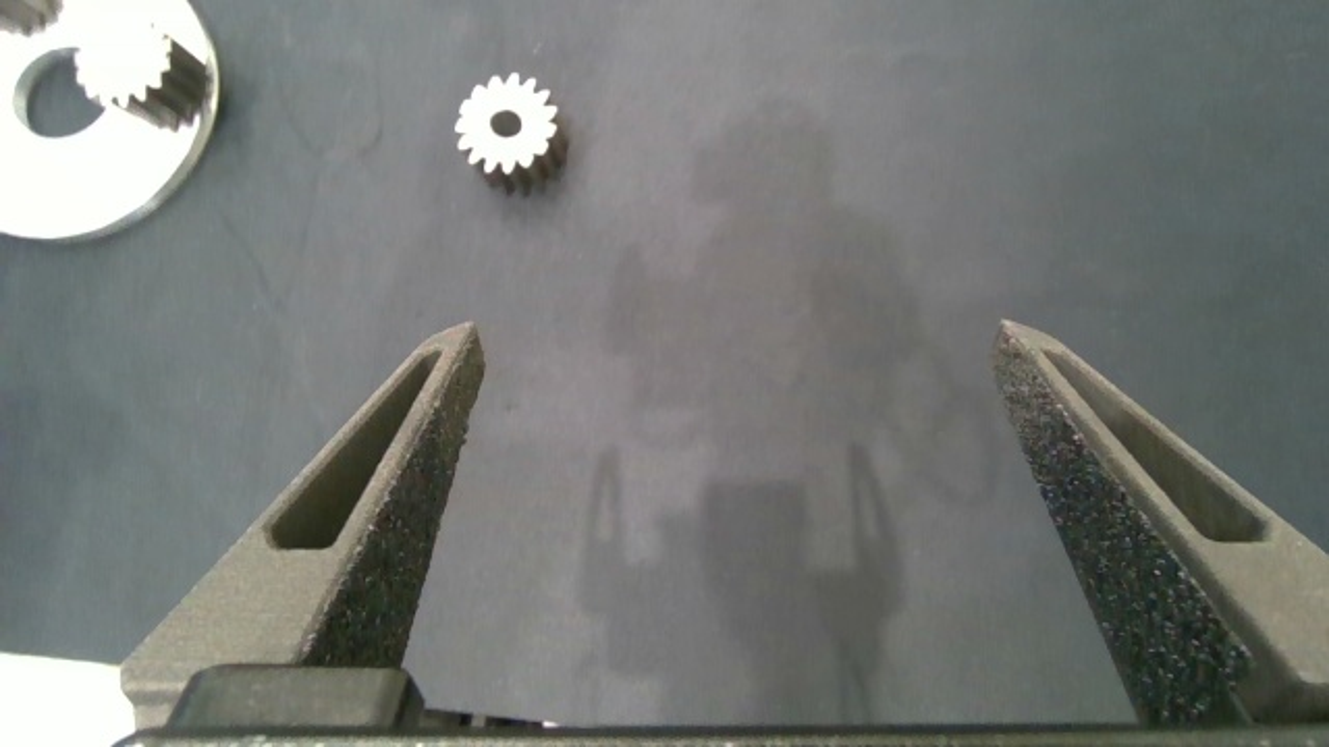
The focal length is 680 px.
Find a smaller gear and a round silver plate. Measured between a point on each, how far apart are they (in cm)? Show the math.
Smaller gear: pixel (509, 127), depth ≈ 28.8 cm
Round silver plate: pixel (86, 179), depth ≈ 30.3 cm
Gap across the image ≈ 19.7 cm
Depth gap = 30.3 - 28.8 = 1.5 cm
Straight-line distance = sqrt(gap across the image^2 + depth gap^2) = sqrt(19.7^2 + 1.5^2) = 19.8 cm
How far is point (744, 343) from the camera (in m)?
0.286
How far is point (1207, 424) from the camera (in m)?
0.272
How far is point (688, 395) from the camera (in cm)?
28.5
